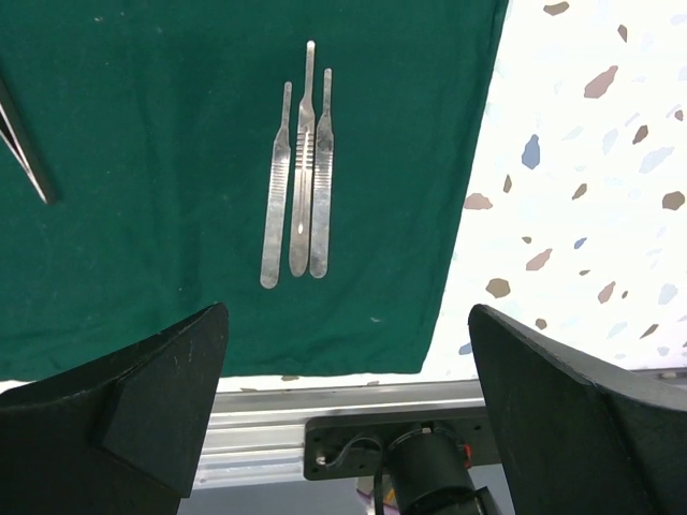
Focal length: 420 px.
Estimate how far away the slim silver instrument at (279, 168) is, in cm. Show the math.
Real size ≈ 12.4 cm
Endpoints: (268, 288), (288, 82)
Size in pixels = √((288 − 268)² + (288 − 82)²) = 207 px
Depth = focal length × real size ÷ size in pixels = 420 × 12.4 ÷ 207 = 25.2 cm
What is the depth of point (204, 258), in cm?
25.6
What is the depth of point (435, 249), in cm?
27.9
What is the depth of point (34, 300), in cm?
25.0
